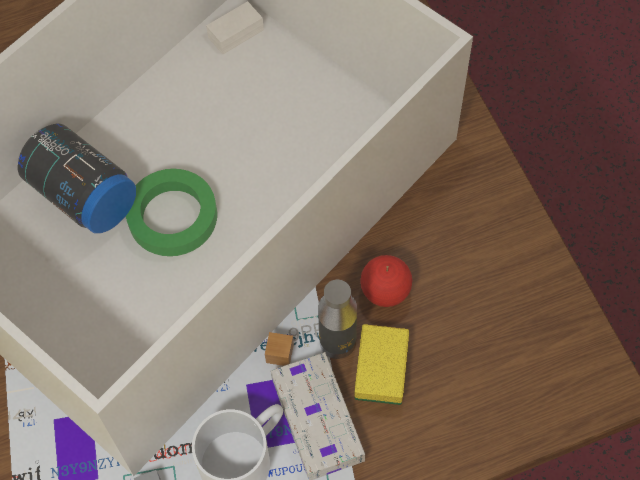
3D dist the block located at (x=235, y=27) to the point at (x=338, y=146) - 0.23 m
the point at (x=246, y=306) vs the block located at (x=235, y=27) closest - the point at (x=246, y=306)
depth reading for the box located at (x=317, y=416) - 1.32 m
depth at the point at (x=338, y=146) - 1.52 m
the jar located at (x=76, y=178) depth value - 1.38 m
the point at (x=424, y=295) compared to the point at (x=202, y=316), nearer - the point at (x=202, y=316)
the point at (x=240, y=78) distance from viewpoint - 1.57 m
